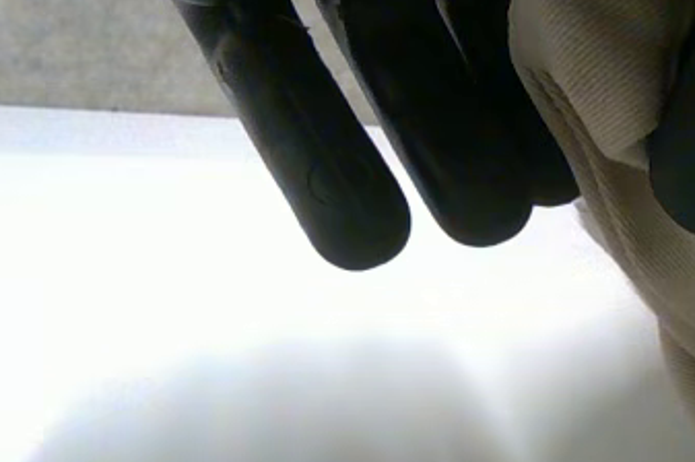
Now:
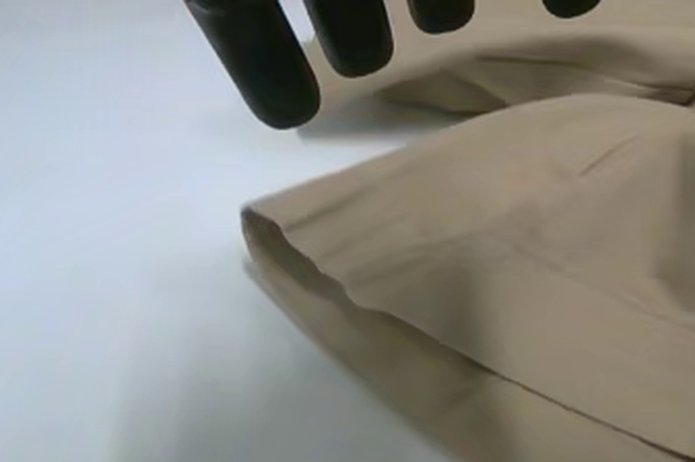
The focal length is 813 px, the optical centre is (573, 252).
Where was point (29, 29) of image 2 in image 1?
out of view
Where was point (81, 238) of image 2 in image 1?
out of view
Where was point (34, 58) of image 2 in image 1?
out of view
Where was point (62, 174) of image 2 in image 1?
out of view
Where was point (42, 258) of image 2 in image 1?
out of view
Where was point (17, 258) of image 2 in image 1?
out of view
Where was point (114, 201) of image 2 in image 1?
out of view
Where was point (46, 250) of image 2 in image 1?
out of view
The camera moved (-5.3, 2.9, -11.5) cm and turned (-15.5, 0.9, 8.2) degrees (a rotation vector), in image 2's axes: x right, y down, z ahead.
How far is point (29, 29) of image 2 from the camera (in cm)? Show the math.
Same point in image 1: out of view, so can't triangulate
Estimated depth ≈ 54.4 cm
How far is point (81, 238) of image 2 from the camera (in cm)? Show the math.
Same point in image 1: out of view, so can't triangulate
Estimated depth ≈ 39.9 cm
